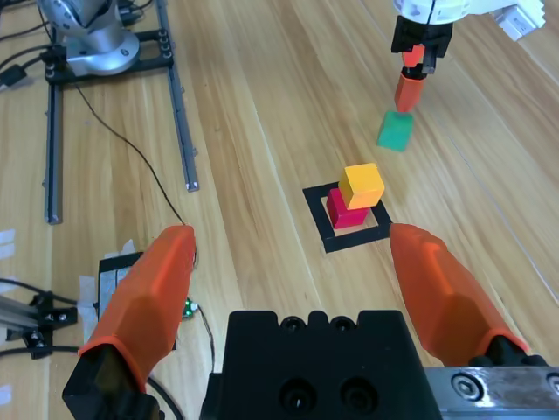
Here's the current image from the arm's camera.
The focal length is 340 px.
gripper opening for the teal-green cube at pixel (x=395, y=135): 4.2 cm
